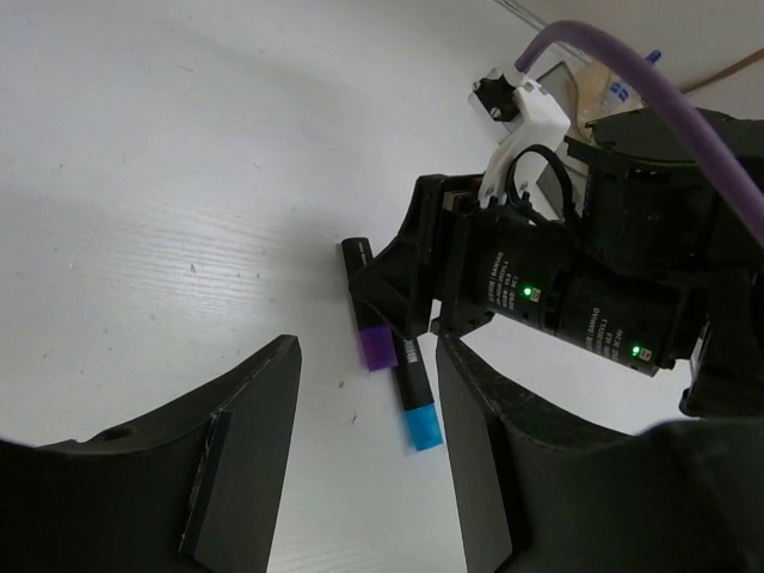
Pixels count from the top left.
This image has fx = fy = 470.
Operator: The blue cap near <420, 418>, left or right of the fingertips, and how much (millimetres)? Just the number. Use signs: + is left.
Robot: -33
Operator: Moving forward 100 millimeters along where it's aimed, does the hand stay short of the blue cap near <420, 418>?
Robot: no
